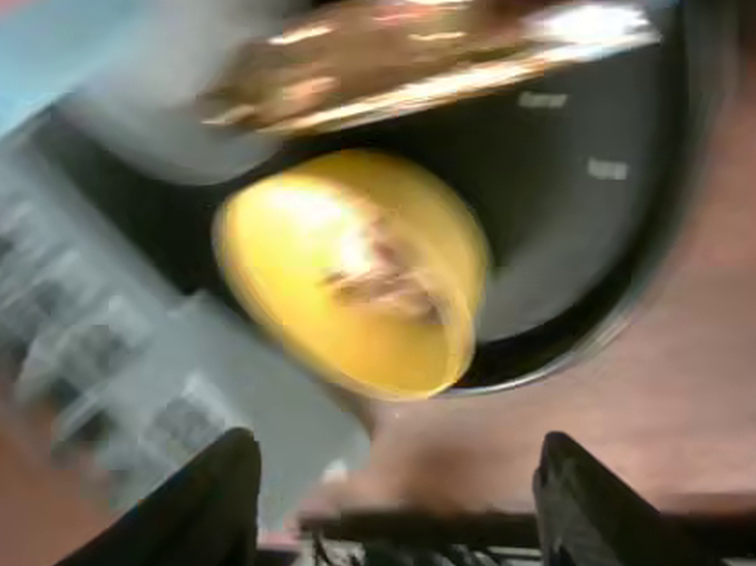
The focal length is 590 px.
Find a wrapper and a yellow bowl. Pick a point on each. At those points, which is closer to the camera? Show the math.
Wrapper: pixel (417, 37), depth ≈ 18.0 cm
Yellow bowl: pixel (354, 273), depth ≈ 28.6 cm
Compare the depths: 18.0 < 28.6
Answer: wrapper
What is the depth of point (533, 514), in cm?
38.7
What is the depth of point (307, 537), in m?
0.62
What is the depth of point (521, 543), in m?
0.42
